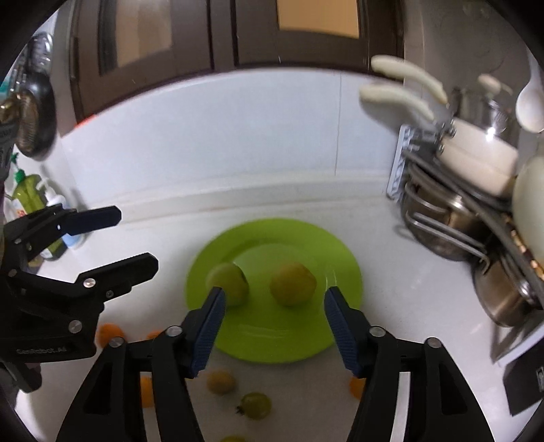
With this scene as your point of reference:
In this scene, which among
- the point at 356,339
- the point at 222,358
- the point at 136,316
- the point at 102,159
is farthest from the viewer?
the point at 102,159

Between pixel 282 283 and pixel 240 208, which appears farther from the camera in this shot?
pixel 240 208

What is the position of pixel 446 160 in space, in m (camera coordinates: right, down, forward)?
(0.265, -0.113, 0.228)

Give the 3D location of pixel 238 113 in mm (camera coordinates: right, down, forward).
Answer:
(-59, -195, 297)

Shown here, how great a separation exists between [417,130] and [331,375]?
411mm

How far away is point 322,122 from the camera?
0.318 metres

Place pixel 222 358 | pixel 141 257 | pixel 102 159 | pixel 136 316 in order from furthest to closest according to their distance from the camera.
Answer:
pixel 102 159 → pixel 136 316 → pixel 222 358 → pixel 141 257

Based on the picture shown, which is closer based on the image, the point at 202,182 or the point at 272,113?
the point at 272,113

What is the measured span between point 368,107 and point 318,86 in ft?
0.330

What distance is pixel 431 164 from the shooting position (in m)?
0.251

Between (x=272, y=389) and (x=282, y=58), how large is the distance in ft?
1.596

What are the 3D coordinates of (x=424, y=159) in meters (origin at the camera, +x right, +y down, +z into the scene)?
(0.246, -0.122, 0.265)

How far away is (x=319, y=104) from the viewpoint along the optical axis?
296mm

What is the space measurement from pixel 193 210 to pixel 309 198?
22.9cm

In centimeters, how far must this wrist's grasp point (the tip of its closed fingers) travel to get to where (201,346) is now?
6.6

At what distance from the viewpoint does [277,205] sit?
40.1 cm

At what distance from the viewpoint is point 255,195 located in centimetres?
38.5

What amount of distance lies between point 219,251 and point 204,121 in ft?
0.702

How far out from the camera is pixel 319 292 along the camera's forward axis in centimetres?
24.2

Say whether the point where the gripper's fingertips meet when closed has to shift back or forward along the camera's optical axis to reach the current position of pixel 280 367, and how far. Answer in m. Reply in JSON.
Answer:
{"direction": "forward", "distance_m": 0.052}

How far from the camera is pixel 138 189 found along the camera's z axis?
0.357 m

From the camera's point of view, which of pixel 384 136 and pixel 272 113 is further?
pixel 384 136

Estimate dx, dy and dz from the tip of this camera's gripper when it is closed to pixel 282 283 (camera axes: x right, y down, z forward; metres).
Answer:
(0.006, 0.017, 0.091)

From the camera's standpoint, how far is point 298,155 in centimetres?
35.7

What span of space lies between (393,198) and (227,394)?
1.460 feet

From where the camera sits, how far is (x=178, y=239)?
33.6 centimetres

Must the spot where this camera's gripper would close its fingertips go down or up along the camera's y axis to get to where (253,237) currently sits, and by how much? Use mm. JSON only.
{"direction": "up", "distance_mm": 30}
